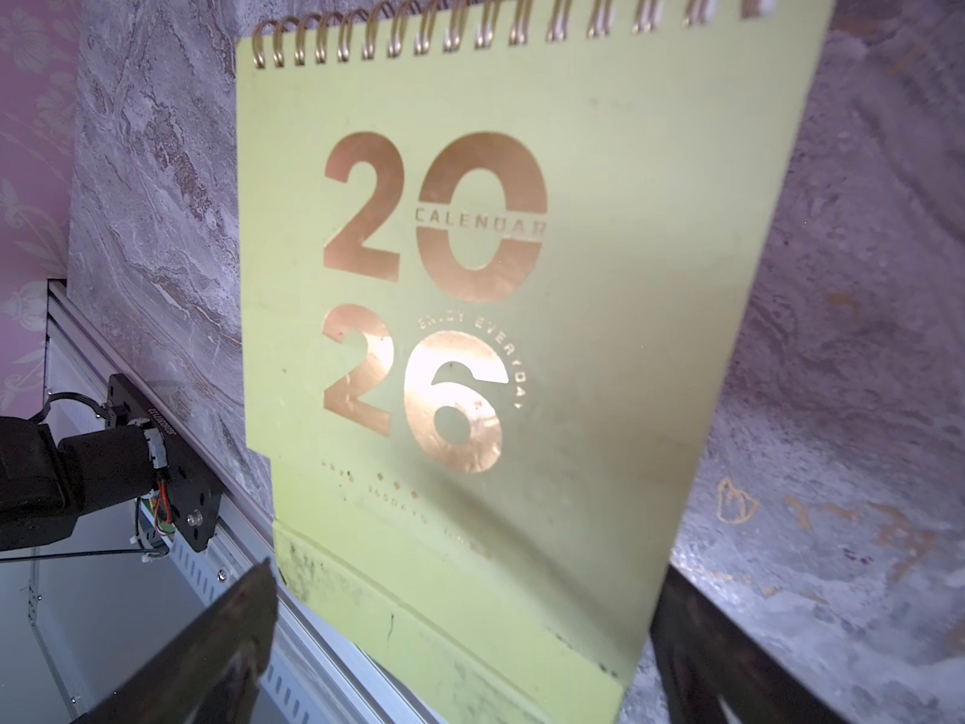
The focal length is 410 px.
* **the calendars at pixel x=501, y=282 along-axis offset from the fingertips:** 3.2cm.
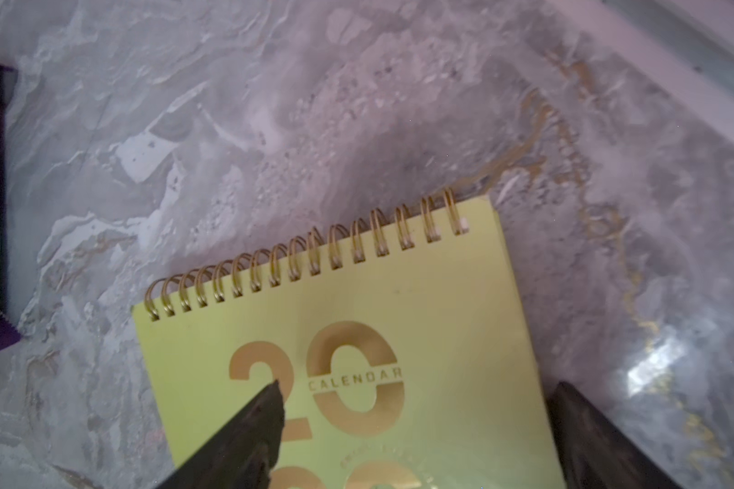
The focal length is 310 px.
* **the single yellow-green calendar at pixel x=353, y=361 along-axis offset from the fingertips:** 0.9cm.
